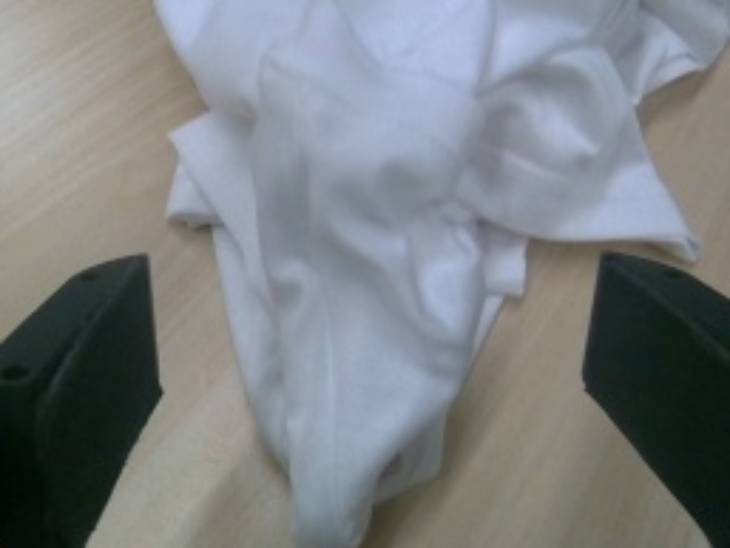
Judging from the image, how far is pixel (78, 308) from the white cloth near (379, 339)? Answer: 5.5 cm.
Give the depth of the white cloth near (379, 339) relative to the camera. Answer: 11.5 cm.
How far off is pixel (399, 495) from whoever took this picture? Answer: 13.5 cm.
Tell me if pixel (78, 308) is nearer to the camera than 10 cm. Write 1 for yes and 0 for no. Answer: 1
Estimate the camera's range to pixel (194, 424). Answer: 13.9 cm.
So which is further, pixel (112, 455) or pixel (203, 157)? Answer: Pixel (203, 157).
